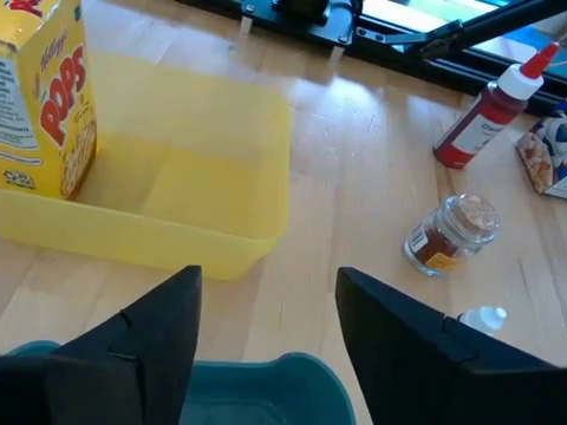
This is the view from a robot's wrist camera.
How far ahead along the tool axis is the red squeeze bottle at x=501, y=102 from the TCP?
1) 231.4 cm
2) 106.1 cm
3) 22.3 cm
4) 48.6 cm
3
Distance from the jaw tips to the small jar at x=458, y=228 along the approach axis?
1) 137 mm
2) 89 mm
1
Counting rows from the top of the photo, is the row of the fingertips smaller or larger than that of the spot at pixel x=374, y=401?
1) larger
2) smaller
2
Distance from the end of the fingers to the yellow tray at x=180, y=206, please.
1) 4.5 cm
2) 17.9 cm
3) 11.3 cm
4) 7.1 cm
2
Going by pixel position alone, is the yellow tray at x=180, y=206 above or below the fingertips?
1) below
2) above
2
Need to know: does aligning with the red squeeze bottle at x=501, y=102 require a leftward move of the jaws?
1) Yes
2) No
2
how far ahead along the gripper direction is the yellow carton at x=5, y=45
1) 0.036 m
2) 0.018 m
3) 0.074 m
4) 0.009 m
3
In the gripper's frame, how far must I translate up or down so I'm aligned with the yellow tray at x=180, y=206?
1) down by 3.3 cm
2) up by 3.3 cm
1
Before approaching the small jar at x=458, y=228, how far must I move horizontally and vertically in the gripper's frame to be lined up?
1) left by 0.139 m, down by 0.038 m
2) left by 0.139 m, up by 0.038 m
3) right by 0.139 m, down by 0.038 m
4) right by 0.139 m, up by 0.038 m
3
